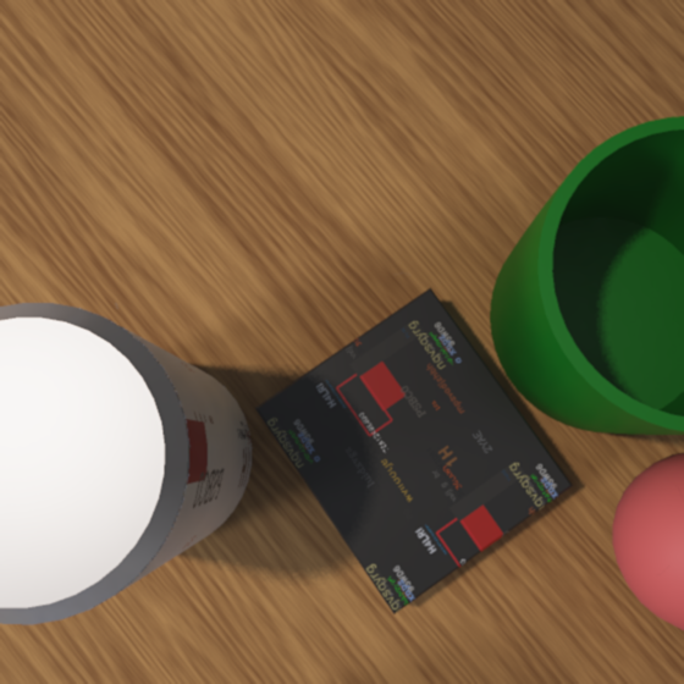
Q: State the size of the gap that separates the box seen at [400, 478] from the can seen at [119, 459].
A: Approx. 0.6 centimeters
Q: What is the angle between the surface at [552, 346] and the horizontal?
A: Approx. 90°
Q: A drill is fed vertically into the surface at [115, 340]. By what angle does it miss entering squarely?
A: Approx. 43°
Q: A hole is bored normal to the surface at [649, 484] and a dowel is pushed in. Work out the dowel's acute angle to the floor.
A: Approx. 14°
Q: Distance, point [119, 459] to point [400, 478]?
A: Approx. 11.8 centimeters
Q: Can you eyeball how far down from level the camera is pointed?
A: Approx. 82°
